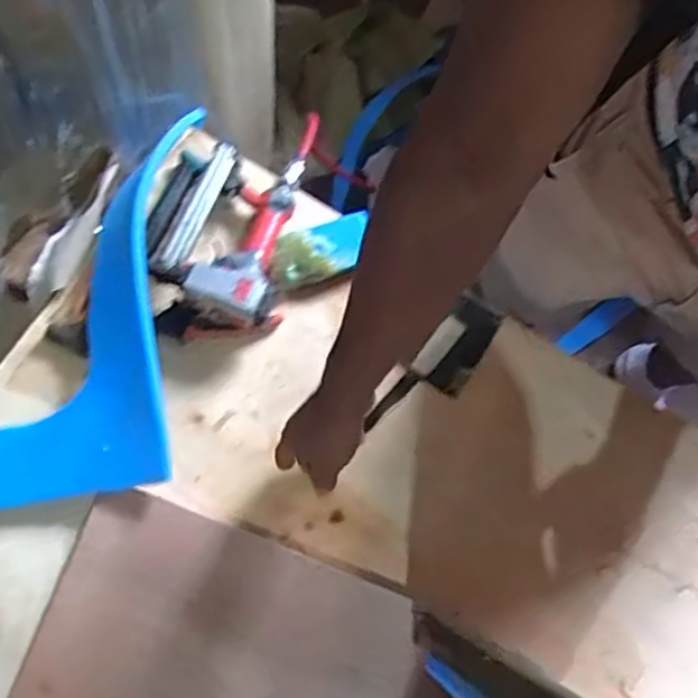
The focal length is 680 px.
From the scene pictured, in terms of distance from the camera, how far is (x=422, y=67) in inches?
54.11

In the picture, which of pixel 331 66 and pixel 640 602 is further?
pixel 331 66

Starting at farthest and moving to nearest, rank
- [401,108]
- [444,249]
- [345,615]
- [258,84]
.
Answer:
[401,108]
[258,84]
[345,615]
[444,249]

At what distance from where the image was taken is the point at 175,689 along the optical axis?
2.162 feet

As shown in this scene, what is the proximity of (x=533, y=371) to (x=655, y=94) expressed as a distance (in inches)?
13.48

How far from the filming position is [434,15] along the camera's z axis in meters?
1.49

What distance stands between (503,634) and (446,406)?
0.24 meters

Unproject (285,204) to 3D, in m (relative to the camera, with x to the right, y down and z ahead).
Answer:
(-0.077, -0.167, 0.782)

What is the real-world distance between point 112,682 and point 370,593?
0.905 ft

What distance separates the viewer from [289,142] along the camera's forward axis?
1.37m

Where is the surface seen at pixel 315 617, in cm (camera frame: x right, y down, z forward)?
(-3.7, 27.9, 70.0)

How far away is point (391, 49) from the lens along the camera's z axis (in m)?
1.45

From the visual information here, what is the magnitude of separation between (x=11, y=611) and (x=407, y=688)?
412 millimetres

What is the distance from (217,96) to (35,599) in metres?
0.68

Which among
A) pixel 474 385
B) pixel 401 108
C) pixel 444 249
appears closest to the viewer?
pixel 444 249

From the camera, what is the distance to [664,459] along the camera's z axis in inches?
31.08

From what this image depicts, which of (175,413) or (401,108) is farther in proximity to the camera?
(401,108)

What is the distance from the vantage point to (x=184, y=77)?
0.82m

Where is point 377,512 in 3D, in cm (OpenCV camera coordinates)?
(2.7, 17.7, 73.7)

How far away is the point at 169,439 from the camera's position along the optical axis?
0.71 metres

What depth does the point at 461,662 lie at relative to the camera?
583 mm

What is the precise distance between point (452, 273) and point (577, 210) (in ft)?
0.68

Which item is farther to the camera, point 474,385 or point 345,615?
point 474,385
